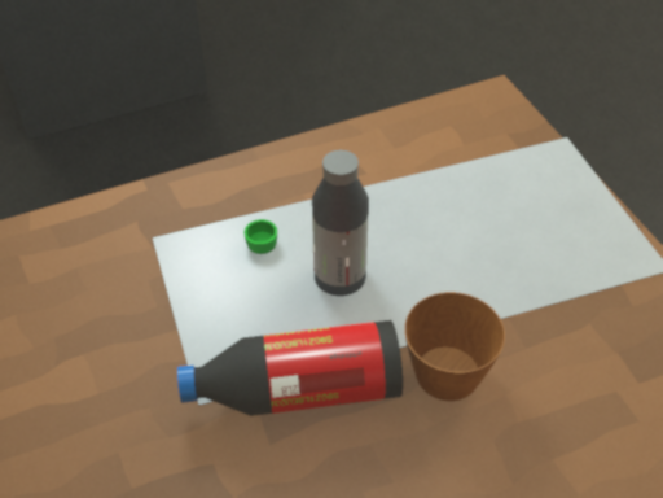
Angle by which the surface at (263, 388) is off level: 54°
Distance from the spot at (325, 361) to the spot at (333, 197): 139 millimetres
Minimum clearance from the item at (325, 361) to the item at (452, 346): 7 millimetres
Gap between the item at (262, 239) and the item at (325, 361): 128 millimetres
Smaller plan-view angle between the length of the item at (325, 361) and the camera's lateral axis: 8°
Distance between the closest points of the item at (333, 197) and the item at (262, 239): 46 millimetres
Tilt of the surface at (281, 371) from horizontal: 33°
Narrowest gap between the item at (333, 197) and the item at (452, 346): 80 millimetres
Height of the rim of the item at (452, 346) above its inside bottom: 61 millimetres
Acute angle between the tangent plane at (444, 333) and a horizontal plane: 76°
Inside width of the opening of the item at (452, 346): 80 millimetres
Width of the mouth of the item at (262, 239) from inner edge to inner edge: 28 millimetres
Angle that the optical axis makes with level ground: 48°
